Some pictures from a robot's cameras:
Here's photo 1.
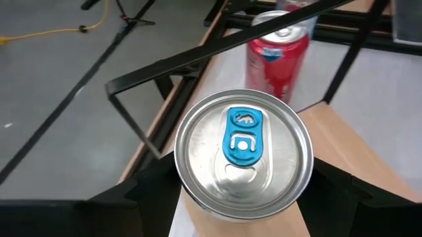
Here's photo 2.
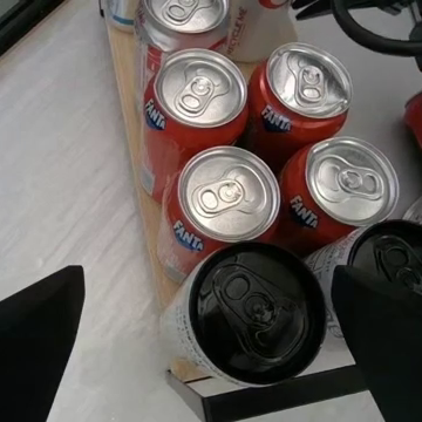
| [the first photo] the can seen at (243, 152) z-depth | 8 cm |
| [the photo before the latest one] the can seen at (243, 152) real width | 5 cm |
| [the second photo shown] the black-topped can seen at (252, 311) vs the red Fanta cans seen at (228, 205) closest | The black-topped can |
